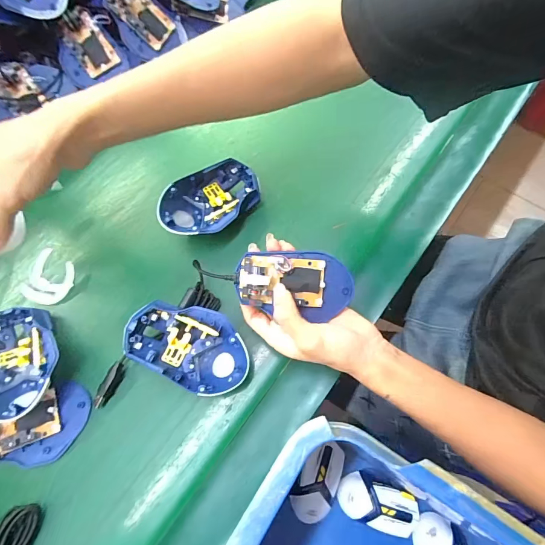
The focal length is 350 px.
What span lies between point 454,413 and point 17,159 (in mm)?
407

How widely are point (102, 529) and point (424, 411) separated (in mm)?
314

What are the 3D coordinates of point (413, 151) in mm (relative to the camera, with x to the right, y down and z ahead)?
(185, -157, 456)

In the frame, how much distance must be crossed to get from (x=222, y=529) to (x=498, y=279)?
1.414 ft

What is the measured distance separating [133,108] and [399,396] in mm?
325

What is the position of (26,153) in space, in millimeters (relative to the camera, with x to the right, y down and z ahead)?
(-180, -87, 274)

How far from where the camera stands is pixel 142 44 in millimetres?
495

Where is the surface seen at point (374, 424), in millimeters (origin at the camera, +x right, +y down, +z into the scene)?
(148, 219, 492)

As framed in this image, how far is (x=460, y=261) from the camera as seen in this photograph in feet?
1.549

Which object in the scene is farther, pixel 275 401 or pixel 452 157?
pixel 452 157

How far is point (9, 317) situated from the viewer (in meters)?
0.381

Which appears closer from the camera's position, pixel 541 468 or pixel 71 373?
pixel 541 468

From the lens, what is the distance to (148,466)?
0.343m

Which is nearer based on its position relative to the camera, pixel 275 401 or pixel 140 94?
pixel 140 94

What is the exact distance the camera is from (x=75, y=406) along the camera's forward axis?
36.0 centimetres

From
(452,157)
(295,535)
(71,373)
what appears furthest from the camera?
(295,535)

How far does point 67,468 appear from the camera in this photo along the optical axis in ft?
1.129

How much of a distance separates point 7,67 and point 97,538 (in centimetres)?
53.6

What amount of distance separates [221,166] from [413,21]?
9.76 inches

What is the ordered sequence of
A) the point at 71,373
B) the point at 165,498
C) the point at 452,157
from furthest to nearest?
the point at 452,157 → the point at 71,373 → the point at 165,498

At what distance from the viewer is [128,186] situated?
465mm

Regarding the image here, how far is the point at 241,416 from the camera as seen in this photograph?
0.348 meters

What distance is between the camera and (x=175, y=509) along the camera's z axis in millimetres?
326
